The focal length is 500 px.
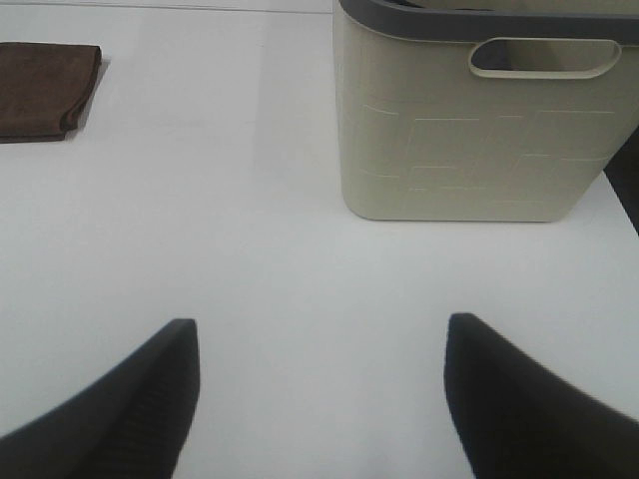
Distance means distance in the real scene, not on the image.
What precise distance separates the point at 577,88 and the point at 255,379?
0.293 meters

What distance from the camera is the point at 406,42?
299 millimetres

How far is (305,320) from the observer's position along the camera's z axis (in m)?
0.385

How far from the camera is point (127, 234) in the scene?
1.418ft

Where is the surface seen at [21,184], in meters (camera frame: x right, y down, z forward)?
(-0.275, -0.035, 0.465)

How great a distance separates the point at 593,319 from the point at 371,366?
0.597 feet

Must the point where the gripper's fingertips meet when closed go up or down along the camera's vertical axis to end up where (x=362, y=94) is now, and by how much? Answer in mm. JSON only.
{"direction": "up", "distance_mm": 120}

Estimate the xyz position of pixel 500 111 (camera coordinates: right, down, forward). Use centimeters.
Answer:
(12.4, -7.6, 34.3)

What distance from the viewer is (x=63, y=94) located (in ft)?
1.730

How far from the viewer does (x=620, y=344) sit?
0.383m

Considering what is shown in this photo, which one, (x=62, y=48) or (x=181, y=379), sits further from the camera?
(x=62, y=48)

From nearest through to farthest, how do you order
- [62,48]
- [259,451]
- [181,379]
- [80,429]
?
[80,429]
[181,379]
[259,451]
[62,48]

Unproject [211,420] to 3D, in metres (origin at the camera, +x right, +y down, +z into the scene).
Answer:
(-0.073, 0.133, 0.336)

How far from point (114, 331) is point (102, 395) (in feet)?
1.047

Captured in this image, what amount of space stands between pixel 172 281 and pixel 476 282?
0.249m

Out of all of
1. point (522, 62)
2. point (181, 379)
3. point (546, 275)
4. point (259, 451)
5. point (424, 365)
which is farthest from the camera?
point (522, 62)

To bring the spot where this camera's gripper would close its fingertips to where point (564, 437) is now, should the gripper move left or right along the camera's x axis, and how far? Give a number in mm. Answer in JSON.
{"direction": "right", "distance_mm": 34}

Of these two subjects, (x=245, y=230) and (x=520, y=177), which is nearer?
(x=520, y=177)

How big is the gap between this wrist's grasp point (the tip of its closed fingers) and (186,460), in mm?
248

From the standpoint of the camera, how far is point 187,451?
324 millimetres

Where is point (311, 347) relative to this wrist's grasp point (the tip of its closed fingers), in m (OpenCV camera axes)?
(-0.007, 0.062, 0.251)

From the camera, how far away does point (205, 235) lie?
17.11 inches

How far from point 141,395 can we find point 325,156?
431 millimetres

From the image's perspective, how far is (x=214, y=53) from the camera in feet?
2.007

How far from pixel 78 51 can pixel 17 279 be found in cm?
30.0

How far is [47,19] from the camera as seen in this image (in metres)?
0.645

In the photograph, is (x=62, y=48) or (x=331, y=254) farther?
(x=62, y=48)
